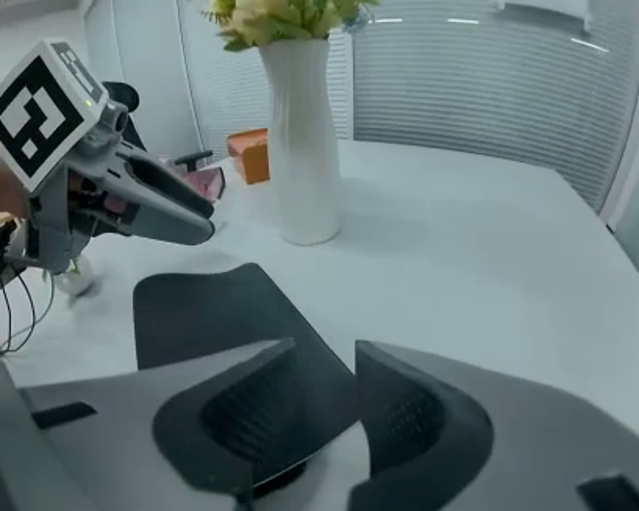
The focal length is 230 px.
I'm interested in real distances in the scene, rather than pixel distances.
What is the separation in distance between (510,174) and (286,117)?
0.573 meters

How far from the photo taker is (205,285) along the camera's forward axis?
256 mm

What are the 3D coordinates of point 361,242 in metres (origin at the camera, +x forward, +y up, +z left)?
(0.306, 0.016, -0.055)

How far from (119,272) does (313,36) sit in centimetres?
38.6

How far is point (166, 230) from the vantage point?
0.581 ft

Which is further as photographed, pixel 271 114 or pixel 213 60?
pixel 213 60

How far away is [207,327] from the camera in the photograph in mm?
207

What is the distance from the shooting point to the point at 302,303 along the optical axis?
23.8 cm

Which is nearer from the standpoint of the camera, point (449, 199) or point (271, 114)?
point (271, 114)

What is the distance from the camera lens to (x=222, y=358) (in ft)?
0.277

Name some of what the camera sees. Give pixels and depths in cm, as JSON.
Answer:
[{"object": "mat", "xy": [207, 299], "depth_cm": 23.8}]

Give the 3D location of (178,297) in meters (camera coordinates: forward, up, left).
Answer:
(0.238, -0.049, 0.153)

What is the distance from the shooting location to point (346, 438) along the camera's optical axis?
142mm

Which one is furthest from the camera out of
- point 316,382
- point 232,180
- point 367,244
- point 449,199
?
point 232,180

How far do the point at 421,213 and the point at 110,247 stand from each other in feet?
1.752

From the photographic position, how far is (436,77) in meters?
0.636

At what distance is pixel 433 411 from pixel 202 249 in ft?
1.082

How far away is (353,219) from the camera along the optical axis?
0.354m
